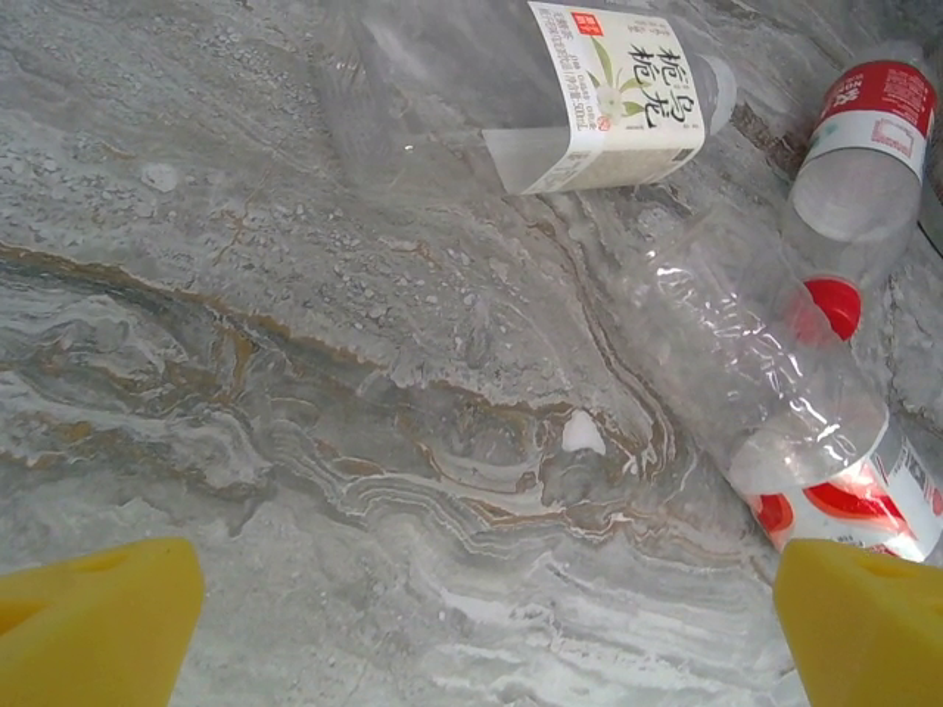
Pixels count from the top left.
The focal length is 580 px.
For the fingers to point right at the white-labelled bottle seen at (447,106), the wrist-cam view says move up.
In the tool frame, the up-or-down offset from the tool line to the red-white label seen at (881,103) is 60 millimeters up.
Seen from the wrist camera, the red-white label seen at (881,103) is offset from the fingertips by 222 millimeters to the right.
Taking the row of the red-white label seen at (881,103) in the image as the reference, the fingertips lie below it.
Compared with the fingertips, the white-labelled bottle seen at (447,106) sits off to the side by 17 millimeters to the left.
